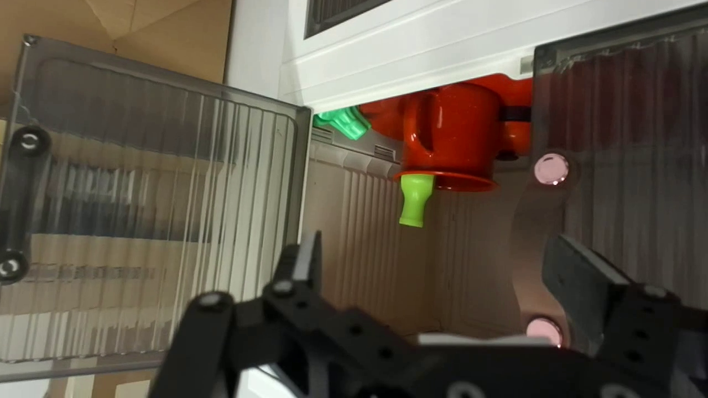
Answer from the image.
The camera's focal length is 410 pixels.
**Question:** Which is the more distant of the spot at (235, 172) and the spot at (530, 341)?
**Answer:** The spot at (235, 172).

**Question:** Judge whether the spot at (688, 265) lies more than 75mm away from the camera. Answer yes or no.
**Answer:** Yes.

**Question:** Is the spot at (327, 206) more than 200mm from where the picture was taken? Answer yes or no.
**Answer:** Yes.

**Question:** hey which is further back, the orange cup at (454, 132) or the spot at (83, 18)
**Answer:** The spot at (83, 18).

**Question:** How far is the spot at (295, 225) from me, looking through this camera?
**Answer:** About 352mm.

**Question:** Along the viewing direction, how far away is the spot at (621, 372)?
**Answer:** About 78mm.

